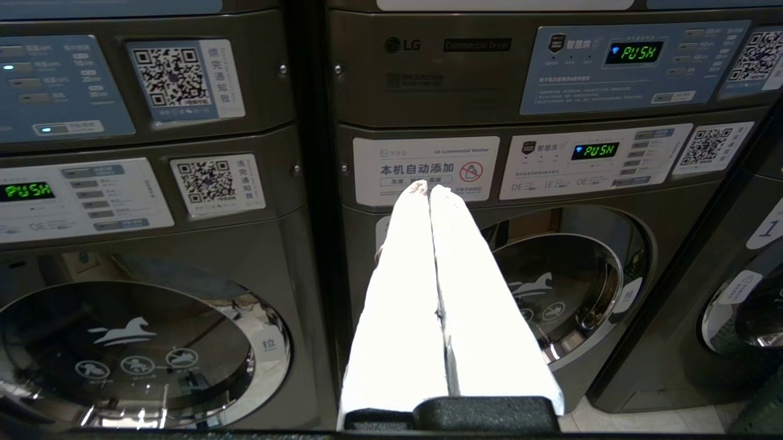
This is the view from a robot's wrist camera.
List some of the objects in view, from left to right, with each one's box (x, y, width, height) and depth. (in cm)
1. gray washing machine: [0, 126, 336, 304]; 61.0 cm
2. gray washing machine: [0, 0, 294, 152]; 39.5 cm
3. gray washing machine: [328, 0, 455, 410]; 54.8 cm
4. gray dryer machine: [329, 0, 454, 127]; 44.0 cm
5. gray dryer machine: [337, 107, 431, 304]; 66.5 cm
6. gray washing machine: [588, 114, 195, 298]; 94.3 cm

